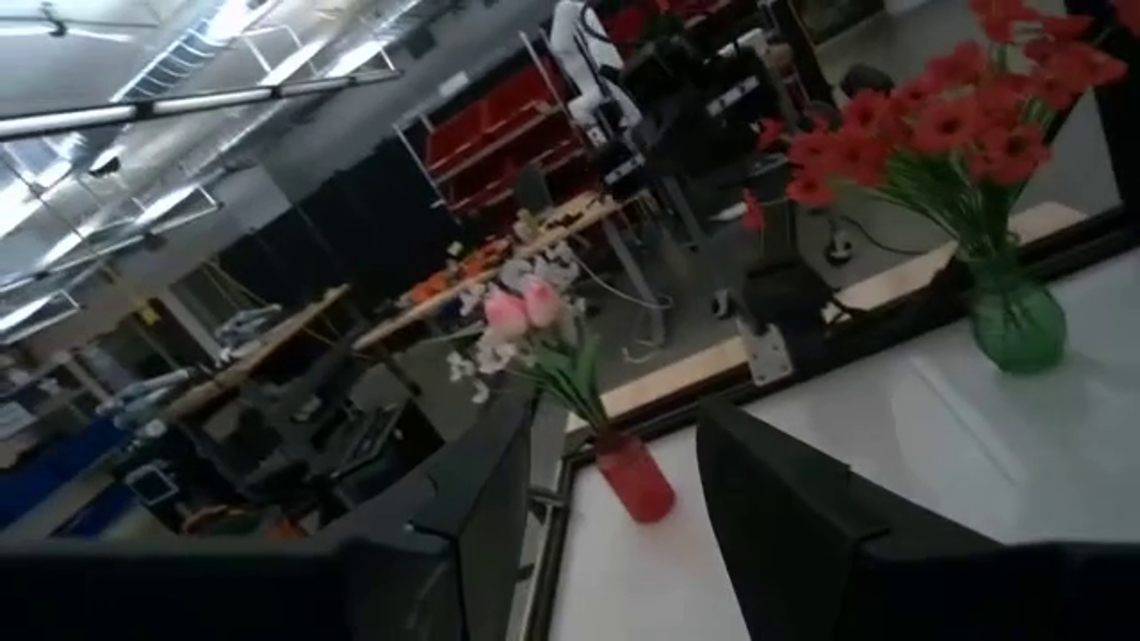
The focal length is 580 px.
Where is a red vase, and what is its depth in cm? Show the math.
Position in the image: (627, 463)
Edges: (613, 488), (654, 462)
Apparent size = sqrt((654 - 613)^2 + (488 - 462)^2) = 49 px
Actual size ≈ 5.5 cm
Depth = focal length * actual size / apparent size = 580 * 5.5 / 49 = 65.1 cm
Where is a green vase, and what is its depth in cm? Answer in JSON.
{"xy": [1019, 326], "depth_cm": 52.6}
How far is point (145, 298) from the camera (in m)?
4.414
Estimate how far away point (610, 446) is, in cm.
64.6
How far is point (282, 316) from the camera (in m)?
4.258
